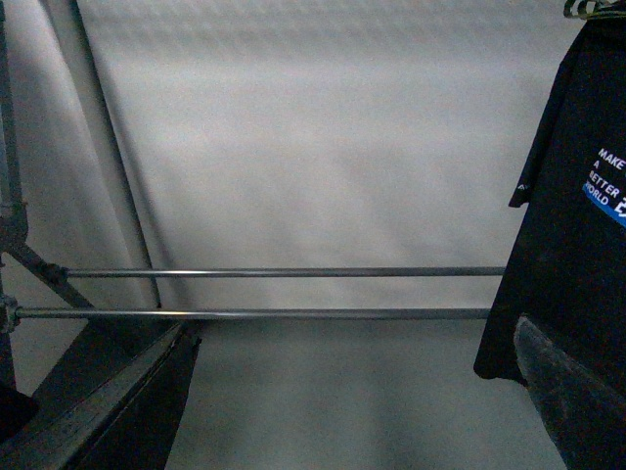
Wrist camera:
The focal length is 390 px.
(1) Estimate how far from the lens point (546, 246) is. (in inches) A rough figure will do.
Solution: The depth is 28 in.
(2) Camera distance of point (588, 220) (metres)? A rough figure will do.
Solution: It's about 0.62 m away.
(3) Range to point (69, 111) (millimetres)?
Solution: 1064 mm, roughly.
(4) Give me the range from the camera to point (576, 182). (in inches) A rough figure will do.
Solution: The camera is 25 in from point (576, 182).
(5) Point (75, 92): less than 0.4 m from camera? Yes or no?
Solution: no
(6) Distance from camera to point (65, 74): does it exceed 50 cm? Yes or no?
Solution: yes
